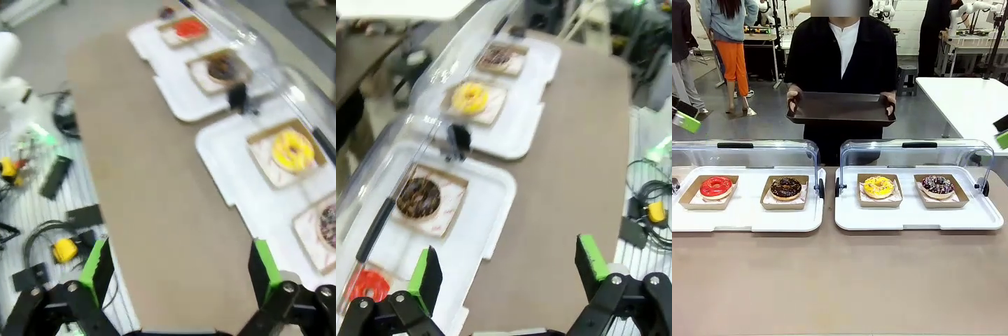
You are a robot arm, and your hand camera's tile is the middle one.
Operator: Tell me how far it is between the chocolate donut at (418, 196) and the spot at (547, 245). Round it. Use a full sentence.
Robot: A string stretched from the chocolate donut at (418, 196) to the spot at (547, 245) would measure 27 centimeters.
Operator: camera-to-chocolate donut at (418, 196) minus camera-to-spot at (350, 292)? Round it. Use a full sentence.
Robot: The depth gap between the spot at (350, 292) and the farther chocolate donut at (418, 196) is 12 centimeters.
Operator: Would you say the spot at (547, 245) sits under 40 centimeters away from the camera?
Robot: no
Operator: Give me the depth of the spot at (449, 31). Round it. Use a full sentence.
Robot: In this image, the depth of the spot at (449, 31) is roughly 213 centimeters.
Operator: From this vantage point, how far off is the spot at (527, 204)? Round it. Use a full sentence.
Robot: From where the picture was taken, the spot at (527, 204) is about 52 centimeters away.
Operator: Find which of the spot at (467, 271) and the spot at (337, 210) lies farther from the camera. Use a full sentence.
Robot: In terms of distance to the camera, between the spot at (467, 271) and the spot at (337, 210) the larger belongs to the spot at (467, 271).
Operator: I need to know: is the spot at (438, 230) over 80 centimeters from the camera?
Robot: no
